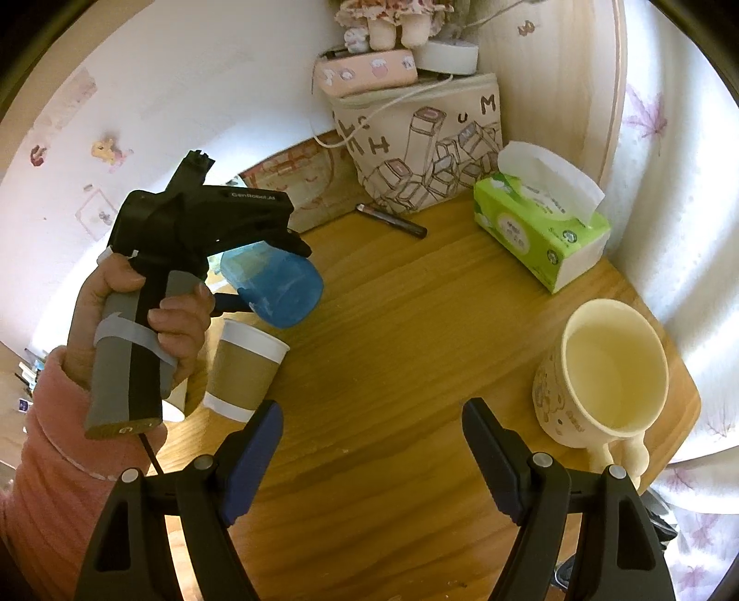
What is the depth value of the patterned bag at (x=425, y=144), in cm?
Roughly 26.7 cm.
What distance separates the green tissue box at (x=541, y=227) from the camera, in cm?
Roughly 20.8 cm.
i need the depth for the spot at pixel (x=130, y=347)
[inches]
Roughly 3.6 in.
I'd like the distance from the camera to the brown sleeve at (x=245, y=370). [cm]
Roughly 22.4 cm.
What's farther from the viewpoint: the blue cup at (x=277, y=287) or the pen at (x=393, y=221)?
The pen.
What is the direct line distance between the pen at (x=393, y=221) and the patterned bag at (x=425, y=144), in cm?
Roughly 10.4 cm.
